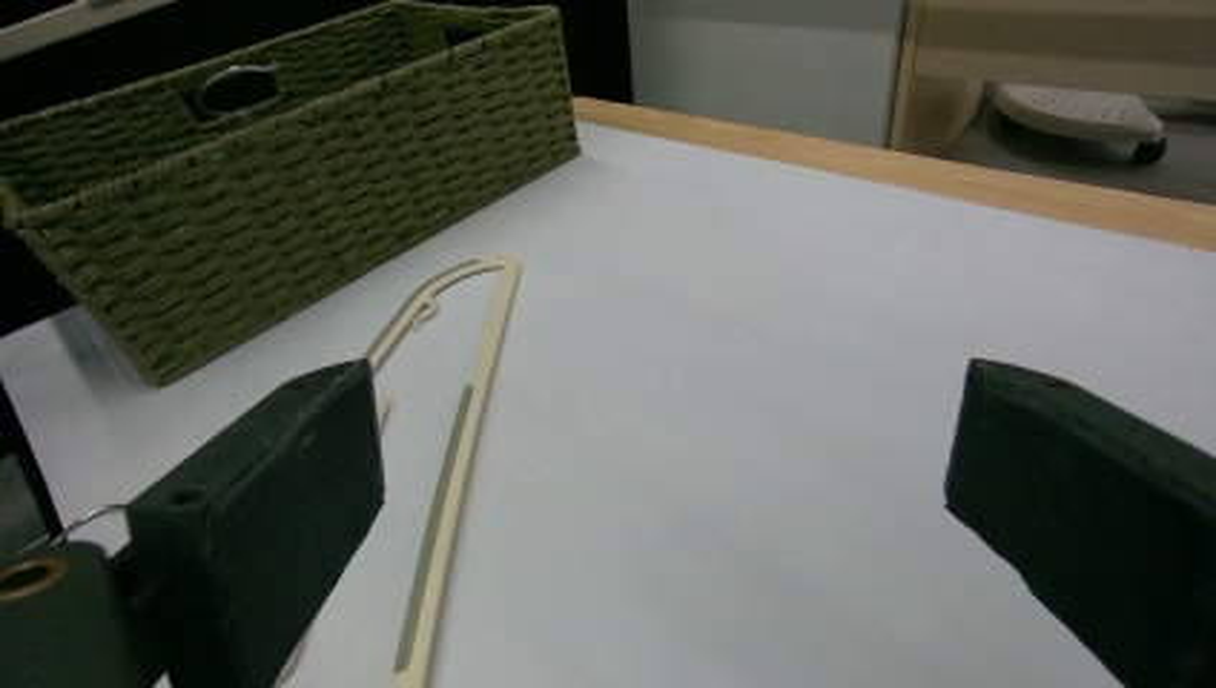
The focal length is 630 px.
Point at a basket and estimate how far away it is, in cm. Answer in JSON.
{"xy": [199, 213], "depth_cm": 36.4}
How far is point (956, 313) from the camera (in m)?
0.326
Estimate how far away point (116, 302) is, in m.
0.354
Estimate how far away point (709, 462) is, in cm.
27.8
